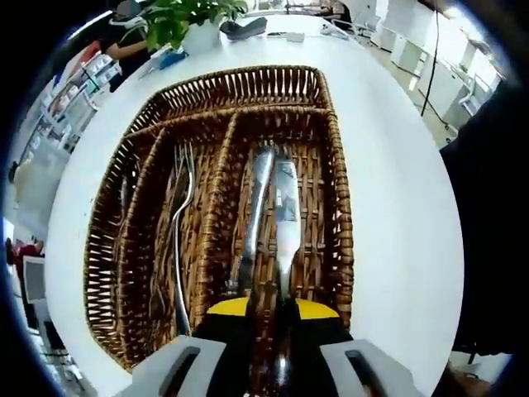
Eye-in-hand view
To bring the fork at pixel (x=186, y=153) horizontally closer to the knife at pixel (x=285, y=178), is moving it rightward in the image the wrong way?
no
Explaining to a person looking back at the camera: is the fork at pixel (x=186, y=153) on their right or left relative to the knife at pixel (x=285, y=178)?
right
